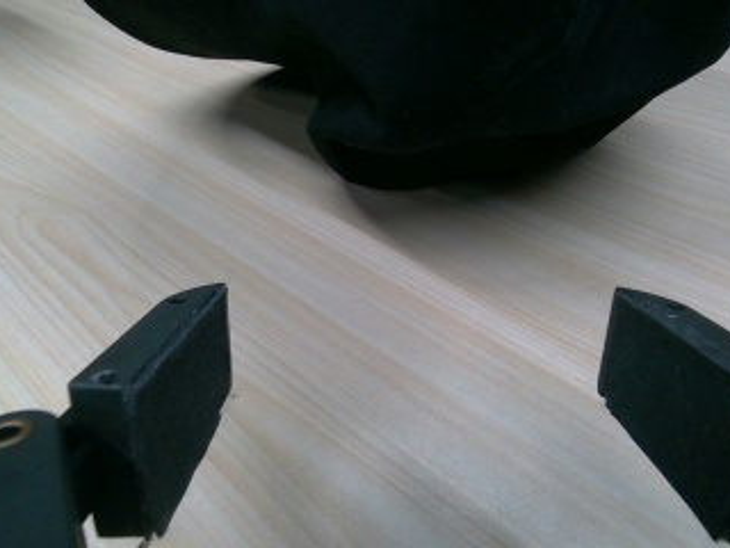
Depth estimate for the spot at [432, 69], please. Use meters. Digits only.
Answer:
0.135
Tell me: the surface at [270, 444] or the surface at [331, 236], which is nearer the camera?
Answer:
surface at [270, 444]
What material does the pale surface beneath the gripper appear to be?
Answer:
Wood or wood-effect laminate
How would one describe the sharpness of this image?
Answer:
Somewhat soft and slightly blurry
what is distance of the surface at [58, 405] to the camera
Use meters. Digits only.
Answer:
0.145
Depth of the surface at [514, 300] from the viewer (meters)? Digits only.
Answer:
0.177
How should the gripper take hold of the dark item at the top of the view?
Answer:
Pinch a raised edge gently
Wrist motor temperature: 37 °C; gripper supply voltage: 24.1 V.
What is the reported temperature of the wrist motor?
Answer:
37 °C
